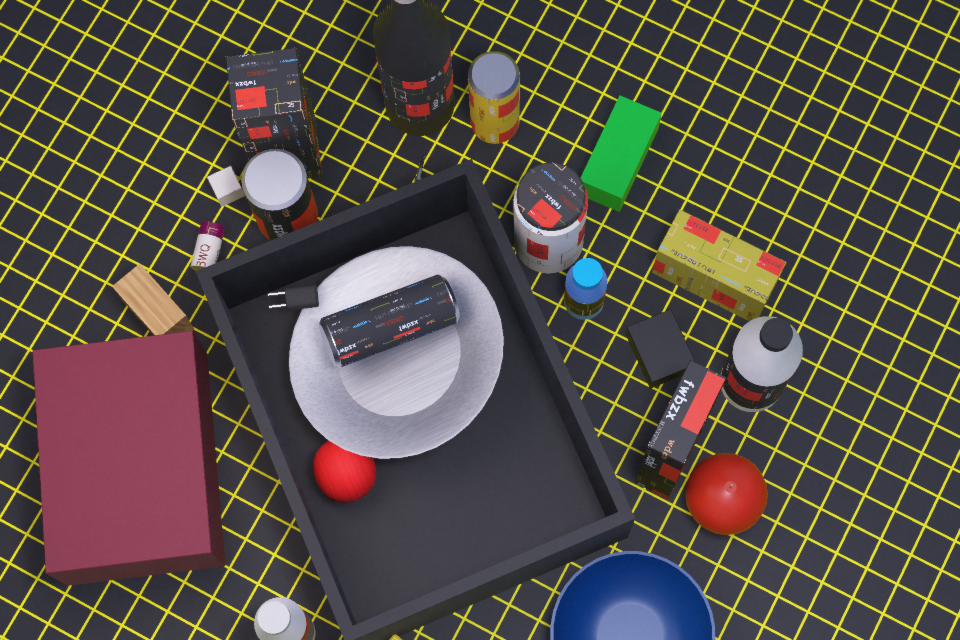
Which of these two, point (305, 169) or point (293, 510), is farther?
point (305, 169)

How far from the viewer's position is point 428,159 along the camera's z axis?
6.606ft

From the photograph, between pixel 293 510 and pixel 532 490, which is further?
pixel 532 490

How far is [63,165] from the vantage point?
79.49 inches

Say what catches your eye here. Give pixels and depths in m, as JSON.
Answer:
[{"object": "block", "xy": [620, 152], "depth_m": 1.964}, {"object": "plug", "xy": [299, 297], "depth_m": 1.901}]

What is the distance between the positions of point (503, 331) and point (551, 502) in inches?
7.41

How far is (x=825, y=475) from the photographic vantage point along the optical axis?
6.279 feet

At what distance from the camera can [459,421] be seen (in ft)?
6.061

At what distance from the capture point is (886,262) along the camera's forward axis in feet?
6.475

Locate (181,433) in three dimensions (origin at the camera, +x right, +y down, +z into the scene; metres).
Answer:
(-0.295, 0.112, 1.841)

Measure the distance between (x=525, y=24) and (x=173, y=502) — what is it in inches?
25.84

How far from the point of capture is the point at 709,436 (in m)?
1.927

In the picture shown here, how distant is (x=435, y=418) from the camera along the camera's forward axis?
1862 mm

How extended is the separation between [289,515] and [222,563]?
0.085 m

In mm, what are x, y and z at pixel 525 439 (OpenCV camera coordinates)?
(47, 124, 1926)

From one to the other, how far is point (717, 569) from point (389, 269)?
0.454m

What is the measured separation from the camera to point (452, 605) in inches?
71.85
